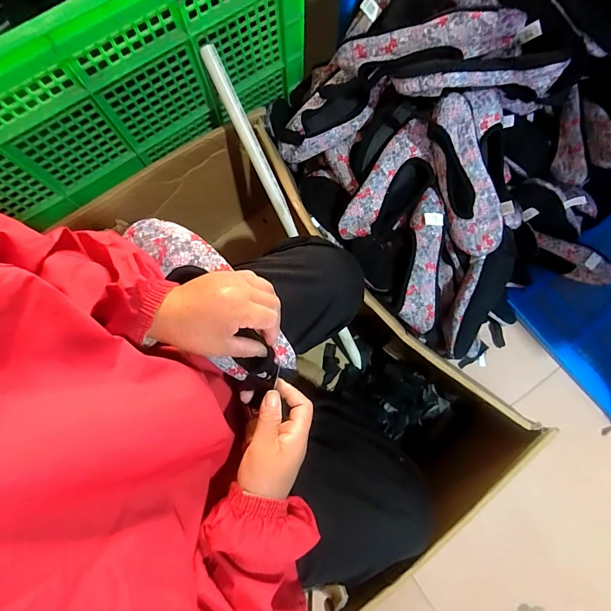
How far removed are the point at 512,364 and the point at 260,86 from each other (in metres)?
0.82

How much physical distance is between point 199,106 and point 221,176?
0.14 meters

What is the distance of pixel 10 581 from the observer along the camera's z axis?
7.04 inches

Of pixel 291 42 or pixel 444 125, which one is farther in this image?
pixel 291 42

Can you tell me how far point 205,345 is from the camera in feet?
1.16

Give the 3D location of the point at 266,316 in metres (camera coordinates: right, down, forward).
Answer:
(-0.038, 0.011, 0.355)

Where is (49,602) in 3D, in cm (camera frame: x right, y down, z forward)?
(-13.3, 15.4, 18.9)

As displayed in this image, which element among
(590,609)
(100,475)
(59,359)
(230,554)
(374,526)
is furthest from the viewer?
(590,609)

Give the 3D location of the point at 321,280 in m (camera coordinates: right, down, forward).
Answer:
(0.020, -0.033, 0.472)

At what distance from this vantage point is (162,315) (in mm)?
340

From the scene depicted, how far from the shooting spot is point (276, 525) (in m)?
0.33

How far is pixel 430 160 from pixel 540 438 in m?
0.48

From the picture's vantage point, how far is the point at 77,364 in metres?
0.27

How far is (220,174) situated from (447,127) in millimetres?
427

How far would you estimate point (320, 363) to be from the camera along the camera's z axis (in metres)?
0.85

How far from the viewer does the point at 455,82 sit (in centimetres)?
51.5

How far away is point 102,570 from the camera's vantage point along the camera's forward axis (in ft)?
0.73

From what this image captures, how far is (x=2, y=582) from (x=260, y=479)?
19.5 centimetres

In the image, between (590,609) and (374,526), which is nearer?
(374,526)

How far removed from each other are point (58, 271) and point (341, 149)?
0.52 metres

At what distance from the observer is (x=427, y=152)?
62.1cm

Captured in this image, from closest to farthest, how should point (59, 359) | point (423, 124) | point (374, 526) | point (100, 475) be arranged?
point (100, 475)
point (59, 359)
point (374, 526)
point (423, 124)
